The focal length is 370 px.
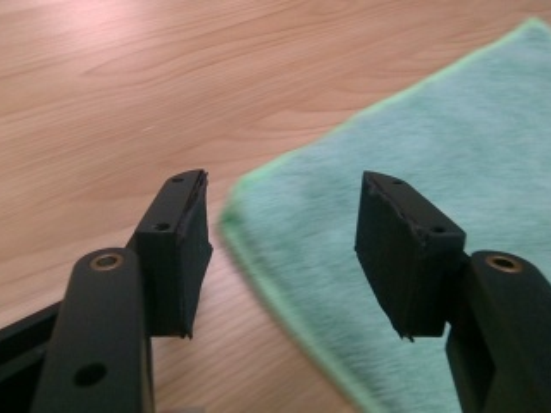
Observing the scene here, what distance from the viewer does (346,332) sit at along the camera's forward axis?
127mm

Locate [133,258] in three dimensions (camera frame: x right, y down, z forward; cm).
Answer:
(-2.8, 1.0, 7.2)

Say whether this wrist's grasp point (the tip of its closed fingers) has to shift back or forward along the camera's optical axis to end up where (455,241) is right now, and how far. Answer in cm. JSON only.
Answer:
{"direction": "back", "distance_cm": 3.9}

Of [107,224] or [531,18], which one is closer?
[107,224]

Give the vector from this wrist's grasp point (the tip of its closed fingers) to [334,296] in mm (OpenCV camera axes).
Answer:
(15, 25, 19)

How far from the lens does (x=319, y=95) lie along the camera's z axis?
176 mm

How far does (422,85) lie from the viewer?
0.643ft

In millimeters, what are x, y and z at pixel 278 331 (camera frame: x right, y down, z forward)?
(1, 41, 122)

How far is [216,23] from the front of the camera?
183mm

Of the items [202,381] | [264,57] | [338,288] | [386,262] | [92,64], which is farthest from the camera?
[264,57]

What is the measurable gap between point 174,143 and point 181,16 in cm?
7.7

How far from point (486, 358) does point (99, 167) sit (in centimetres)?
12.9

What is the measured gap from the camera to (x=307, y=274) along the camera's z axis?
0.134m

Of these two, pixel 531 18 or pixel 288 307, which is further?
pixel 531 18

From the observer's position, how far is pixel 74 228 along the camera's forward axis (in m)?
0.122

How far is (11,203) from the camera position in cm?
12.1

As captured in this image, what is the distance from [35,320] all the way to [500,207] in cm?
17.8

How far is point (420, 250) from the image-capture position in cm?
7.4

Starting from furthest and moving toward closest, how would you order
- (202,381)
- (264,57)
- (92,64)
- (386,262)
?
(264,57)
(92,64)
(202,381)
(386,262)

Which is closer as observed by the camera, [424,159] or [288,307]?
[288,307]

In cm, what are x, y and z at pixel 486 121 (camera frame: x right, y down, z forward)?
(10.7, -4.3, 19.4)

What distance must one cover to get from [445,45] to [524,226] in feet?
0.370

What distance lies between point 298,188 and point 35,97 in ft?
0.361

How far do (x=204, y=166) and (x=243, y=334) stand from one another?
0.212 ft

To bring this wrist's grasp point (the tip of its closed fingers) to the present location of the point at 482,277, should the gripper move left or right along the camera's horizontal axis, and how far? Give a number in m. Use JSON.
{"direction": "right", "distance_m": 0.032}

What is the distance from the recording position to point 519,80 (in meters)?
0.217

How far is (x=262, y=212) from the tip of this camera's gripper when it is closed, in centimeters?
3.0
